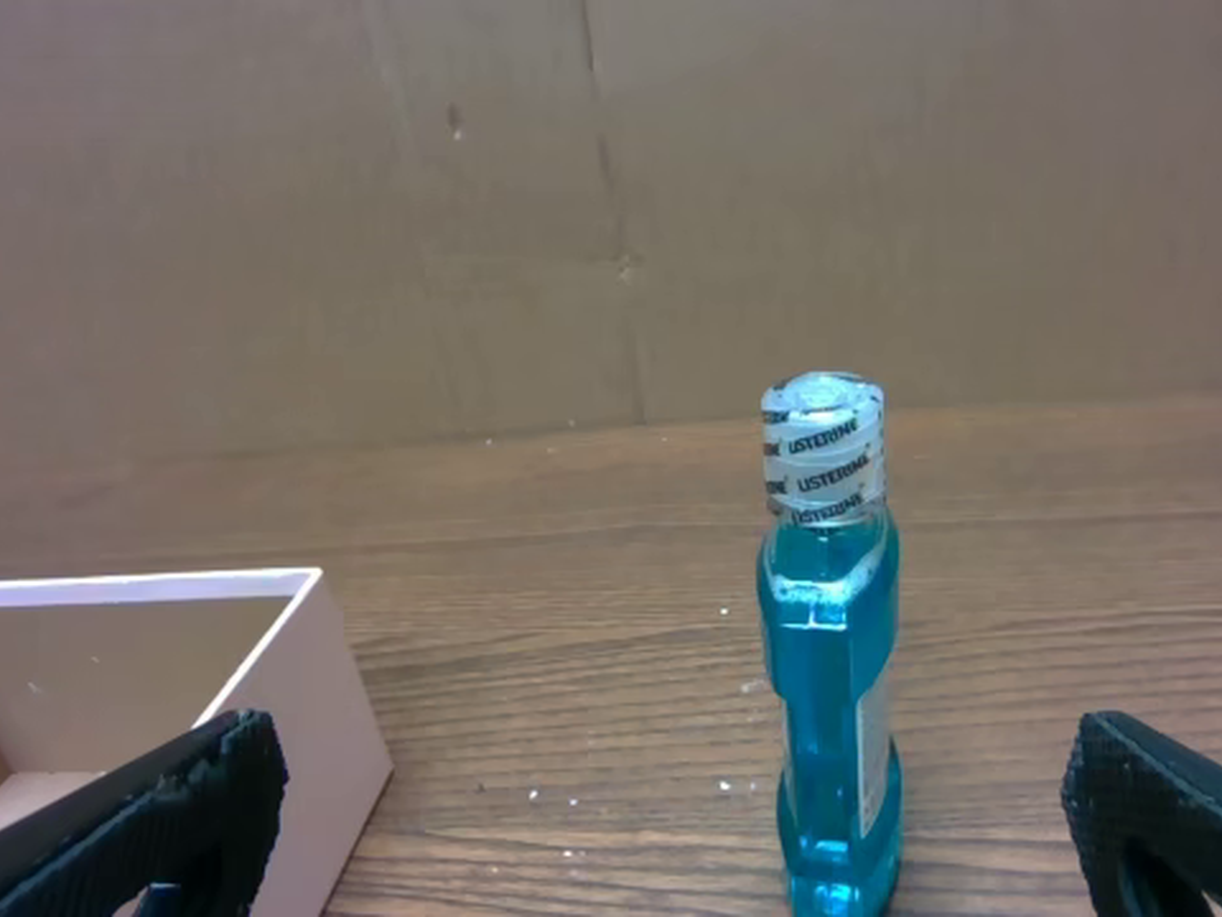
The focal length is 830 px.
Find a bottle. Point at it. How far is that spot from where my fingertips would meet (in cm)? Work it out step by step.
Where the fingertips would meet: pixel (660, 758), depth ≈ 9.5 cm
Bottle: pixel (831, 551), depth ≈ 21.0 cm
Ahead = object depth − fingertip depth = 21.0 − 9.5 = 11.5 cm
Right of the fingertips ≈ 4.3 cm
Down from the fingertips ≈ -1.0 cm
Straight-line distance = √(ahead² + right² + down²) = √(11.5² + 4.3² + (-1.0)²) = 12.3 cm
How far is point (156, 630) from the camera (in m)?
0.322
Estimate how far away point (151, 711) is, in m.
0.344
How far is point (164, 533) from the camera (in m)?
0.575
